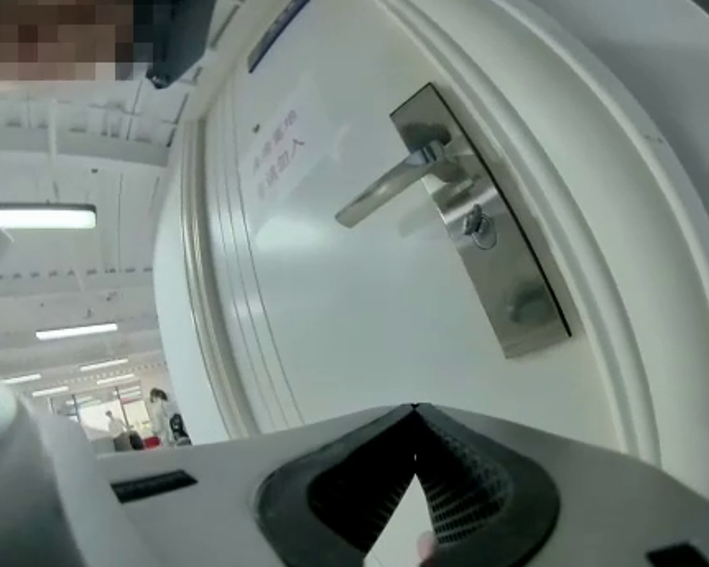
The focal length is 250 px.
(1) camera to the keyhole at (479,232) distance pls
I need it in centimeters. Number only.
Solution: 21.3
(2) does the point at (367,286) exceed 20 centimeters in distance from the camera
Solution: Yes.
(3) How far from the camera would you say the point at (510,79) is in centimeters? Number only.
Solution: 15.0
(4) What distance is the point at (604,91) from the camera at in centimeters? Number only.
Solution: 9.1
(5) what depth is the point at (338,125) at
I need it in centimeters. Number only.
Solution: 35.6
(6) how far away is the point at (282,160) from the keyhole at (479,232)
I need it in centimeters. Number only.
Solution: 41.4
